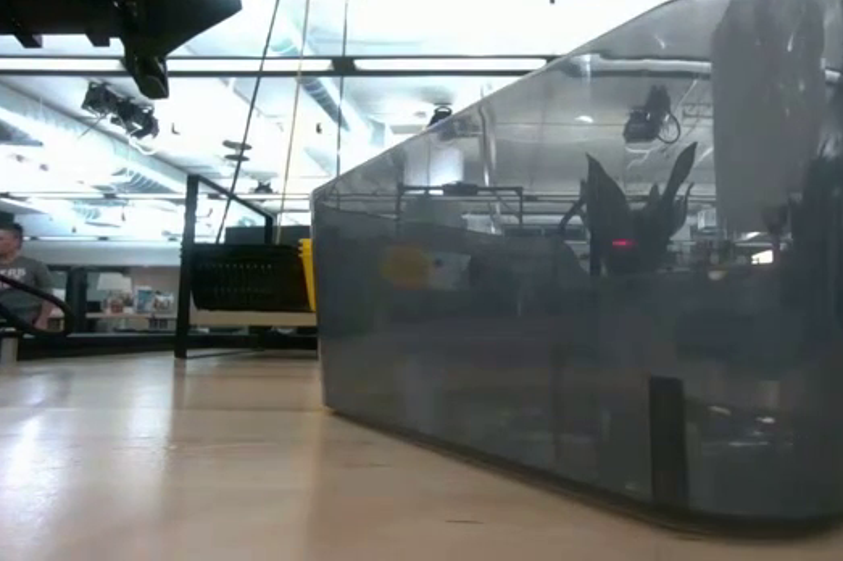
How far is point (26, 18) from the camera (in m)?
0.35
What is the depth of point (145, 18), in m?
0.40
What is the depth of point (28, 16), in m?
0.35
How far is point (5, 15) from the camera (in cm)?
34.8
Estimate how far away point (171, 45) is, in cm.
40.9
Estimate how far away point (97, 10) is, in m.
0.39
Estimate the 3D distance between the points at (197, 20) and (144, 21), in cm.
4.0
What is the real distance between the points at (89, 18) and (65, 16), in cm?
1.4
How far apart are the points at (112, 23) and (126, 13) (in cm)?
1.3
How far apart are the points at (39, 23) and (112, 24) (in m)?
0.04
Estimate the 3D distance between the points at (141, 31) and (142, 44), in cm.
1.1
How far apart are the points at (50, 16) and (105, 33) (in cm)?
3.2
